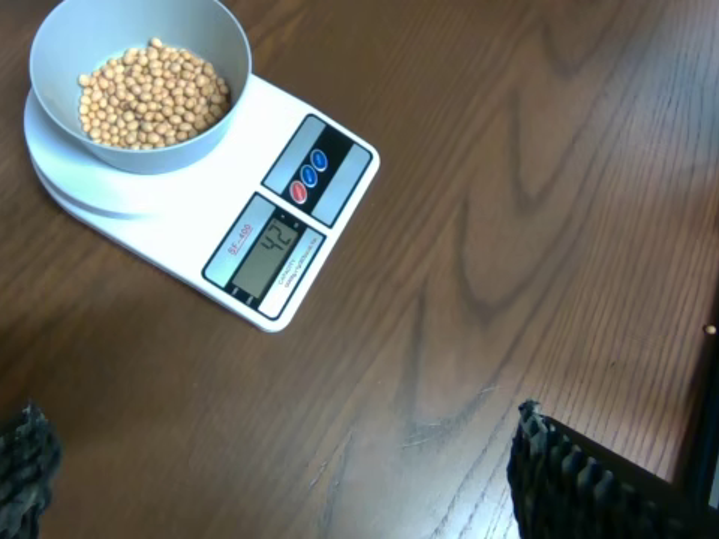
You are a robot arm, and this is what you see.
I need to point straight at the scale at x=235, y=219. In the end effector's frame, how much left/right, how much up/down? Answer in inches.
1.3 inches left; 1.4 inches down

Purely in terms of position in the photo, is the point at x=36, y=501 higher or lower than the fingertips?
lower

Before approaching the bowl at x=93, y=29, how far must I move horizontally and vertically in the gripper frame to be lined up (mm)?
119 millimeters left; 74 millimeters up

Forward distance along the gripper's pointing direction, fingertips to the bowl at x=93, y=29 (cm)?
25.9 centimeters

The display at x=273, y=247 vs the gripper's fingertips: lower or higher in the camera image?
higher

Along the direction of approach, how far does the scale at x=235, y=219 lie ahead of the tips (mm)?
223 millimeters

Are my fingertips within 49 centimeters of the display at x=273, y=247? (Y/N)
Y

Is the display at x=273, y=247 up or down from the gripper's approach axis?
down

